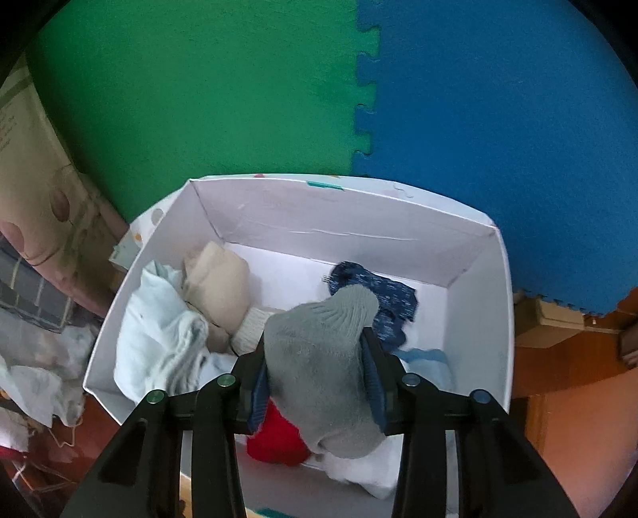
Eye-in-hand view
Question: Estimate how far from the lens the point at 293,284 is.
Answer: roughly 26.9 centimetres

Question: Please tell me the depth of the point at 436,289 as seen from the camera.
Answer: roughly 25.6 centimetres

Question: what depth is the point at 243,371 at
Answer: roughly 8.5 centimetres

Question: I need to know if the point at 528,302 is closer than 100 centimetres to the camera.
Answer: yes

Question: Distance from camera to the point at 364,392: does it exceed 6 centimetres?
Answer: yes

